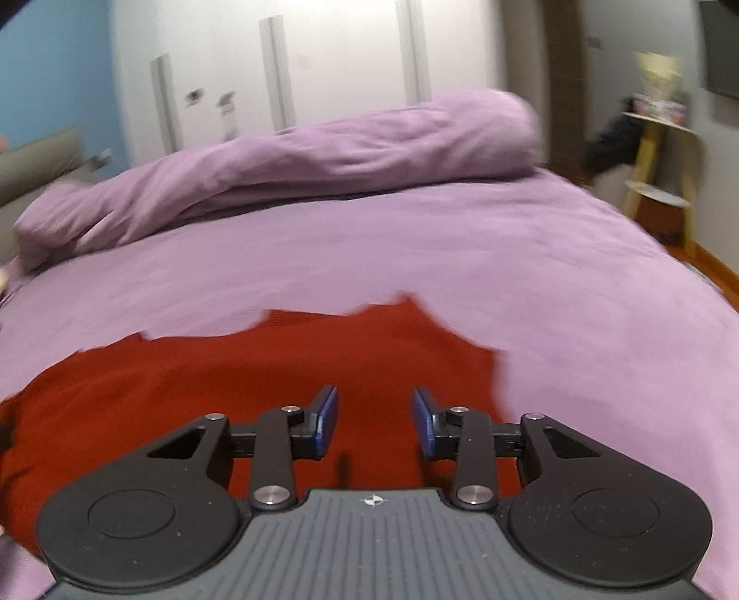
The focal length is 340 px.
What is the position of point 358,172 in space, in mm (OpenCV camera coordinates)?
(-29, -289, 671)

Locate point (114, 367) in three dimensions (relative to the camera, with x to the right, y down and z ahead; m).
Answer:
(-0.278, 0.059, 0.292)

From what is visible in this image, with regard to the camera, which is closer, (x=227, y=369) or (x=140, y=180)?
(x=227, y=369)

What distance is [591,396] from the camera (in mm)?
206

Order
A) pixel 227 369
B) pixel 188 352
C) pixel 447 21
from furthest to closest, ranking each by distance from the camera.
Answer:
pixel 447 21, pixel 188 352, pixel 227 369

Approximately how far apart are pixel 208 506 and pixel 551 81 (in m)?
3.932

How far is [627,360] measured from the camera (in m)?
0.224

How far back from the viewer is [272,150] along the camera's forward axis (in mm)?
665

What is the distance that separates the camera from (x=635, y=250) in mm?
365

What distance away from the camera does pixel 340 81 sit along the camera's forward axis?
5.456 ft

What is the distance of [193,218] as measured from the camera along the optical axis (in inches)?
29.58

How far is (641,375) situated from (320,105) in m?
2.060

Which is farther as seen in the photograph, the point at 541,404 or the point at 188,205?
the point at 188,205

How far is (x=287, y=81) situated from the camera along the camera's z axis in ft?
5.428

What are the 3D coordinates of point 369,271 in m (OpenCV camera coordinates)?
(-0.004, -0.048, 0.401)

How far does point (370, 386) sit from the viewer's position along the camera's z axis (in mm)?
223

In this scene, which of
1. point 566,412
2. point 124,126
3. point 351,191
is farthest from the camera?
point 124,126

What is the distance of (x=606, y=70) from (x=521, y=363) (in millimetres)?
2933

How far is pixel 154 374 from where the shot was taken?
245mm

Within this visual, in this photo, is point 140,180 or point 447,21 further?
point 447,21

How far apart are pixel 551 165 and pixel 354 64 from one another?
234.2 cm

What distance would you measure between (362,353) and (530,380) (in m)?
0.125

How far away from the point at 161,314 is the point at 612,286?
0.539 meters
